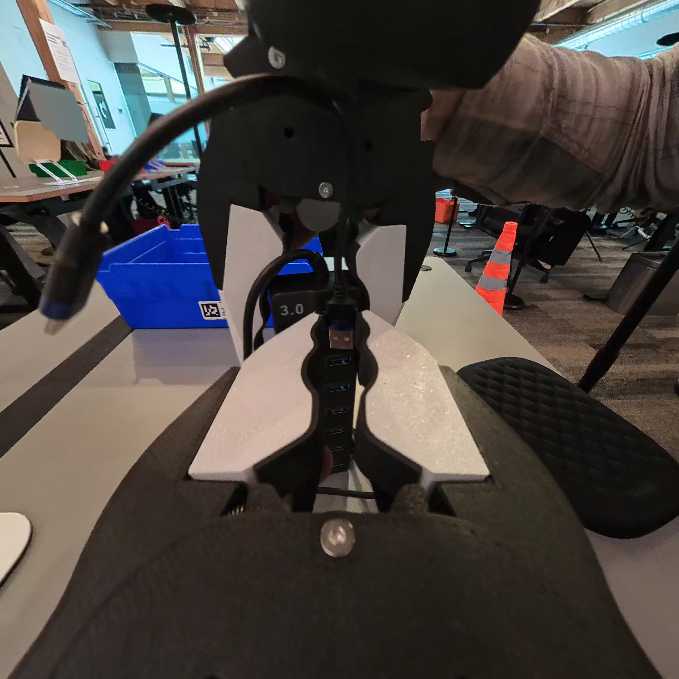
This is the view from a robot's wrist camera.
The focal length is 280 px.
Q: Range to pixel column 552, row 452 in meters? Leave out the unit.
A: 0.238
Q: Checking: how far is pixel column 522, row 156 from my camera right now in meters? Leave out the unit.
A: 0.205
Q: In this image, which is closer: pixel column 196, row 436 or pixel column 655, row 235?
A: pixel column 196, row 436
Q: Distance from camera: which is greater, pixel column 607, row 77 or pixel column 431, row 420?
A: pixel column 607, row 77
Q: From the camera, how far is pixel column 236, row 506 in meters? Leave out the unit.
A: 0.061
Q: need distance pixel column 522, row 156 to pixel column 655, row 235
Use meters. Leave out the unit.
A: 2.748
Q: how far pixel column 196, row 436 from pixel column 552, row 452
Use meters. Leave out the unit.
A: 0.281
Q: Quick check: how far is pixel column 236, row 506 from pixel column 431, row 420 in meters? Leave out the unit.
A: 0.050
